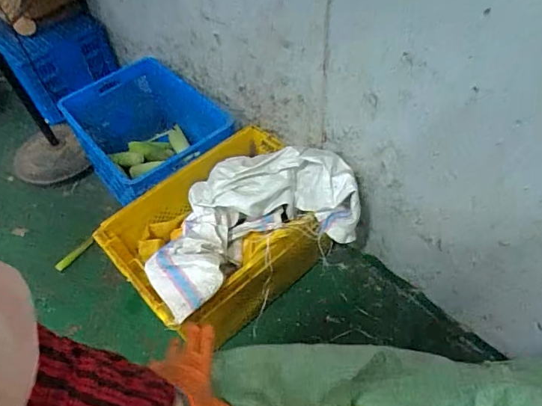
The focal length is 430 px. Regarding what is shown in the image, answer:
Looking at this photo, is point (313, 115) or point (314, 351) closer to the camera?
point (314, 351)

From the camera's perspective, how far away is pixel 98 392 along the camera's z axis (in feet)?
1.230

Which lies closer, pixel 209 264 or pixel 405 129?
pixel 405 129

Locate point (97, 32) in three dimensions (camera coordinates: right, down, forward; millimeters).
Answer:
(-845, -826, 2103)

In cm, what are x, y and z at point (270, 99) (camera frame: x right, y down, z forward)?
(-0.4, -30.3, 128.3)

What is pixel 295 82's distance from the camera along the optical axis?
1.140m

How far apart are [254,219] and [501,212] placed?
1.830 ft

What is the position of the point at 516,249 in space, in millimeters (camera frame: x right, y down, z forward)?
(479, 92, 868)

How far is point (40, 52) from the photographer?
2.096 metres

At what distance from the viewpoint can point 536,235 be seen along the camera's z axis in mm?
821

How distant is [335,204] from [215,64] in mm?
749

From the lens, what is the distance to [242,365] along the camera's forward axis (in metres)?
0.633

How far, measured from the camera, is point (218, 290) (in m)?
1.007

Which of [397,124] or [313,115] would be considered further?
[313,115]

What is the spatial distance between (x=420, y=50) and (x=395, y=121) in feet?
0.626

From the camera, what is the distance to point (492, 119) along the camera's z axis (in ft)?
2.493

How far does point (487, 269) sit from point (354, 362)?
0.509 meters

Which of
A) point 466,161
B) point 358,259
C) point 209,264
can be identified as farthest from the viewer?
point 358,259

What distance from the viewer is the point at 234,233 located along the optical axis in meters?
1.149

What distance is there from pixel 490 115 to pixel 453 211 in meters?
0.258

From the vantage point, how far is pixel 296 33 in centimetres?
99.1

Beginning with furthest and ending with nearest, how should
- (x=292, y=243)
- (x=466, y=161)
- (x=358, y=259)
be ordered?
(x=358, y=259), (x=292, y=243), (x=466, y=161)

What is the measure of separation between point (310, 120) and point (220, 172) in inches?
11.00
